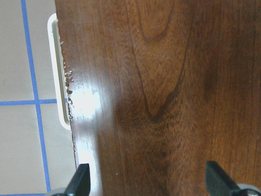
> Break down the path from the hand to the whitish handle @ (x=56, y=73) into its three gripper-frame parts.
left: 135 mm; up: 81 mm; forward: 157 mm
